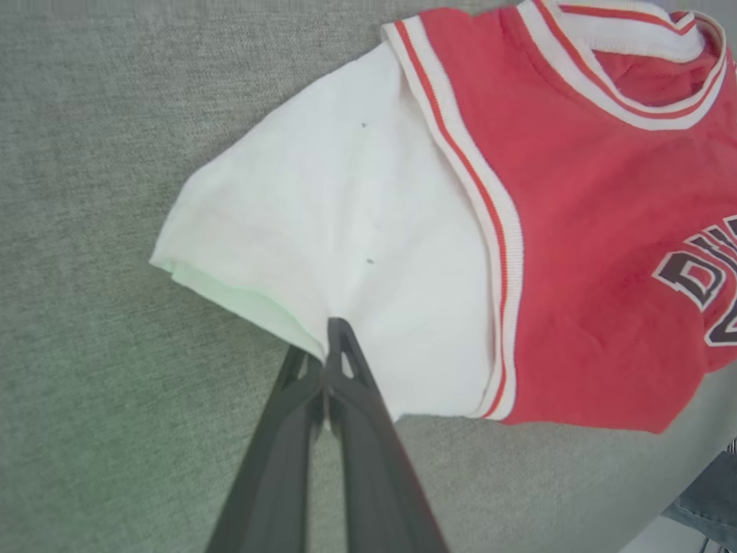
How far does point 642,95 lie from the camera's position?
0.217 metres

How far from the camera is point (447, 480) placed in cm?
17.9

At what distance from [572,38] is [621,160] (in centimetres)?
6.5

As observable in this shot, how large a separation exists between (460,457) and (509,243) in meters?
0.100

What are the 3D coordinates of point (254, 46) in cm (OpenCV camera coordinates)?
(-4.2, -8.6, 13.4)

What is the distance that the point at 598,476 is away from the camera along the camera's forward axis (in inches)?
9.55

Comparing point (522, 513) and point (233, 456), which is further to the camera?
point (522, 513)

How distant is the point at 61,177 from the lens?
0.347 feet

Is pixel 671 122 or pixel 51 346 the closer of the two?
pixel 51 346

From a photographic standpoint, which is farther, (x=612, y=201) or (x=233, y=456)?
(x=612, y=201)

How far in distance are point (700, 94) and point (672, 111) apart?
3.2cm

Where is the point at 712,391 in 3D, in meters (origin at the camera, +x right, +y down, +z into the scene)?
(0.268, 0.090, 0.314)

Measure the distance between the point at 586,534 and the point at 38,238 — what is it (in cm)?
32.4

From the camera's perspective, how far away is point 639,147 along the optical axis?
8.10 inches

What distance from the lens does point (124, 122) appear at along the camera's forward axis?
0.372 ft

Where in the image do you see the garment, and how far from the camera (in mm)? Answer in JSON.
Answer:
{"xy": [570, 231], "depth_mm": 179}

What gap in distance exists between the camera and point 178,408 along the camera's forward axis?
122mm

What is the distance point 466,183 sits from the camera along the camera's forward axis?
0.155 m
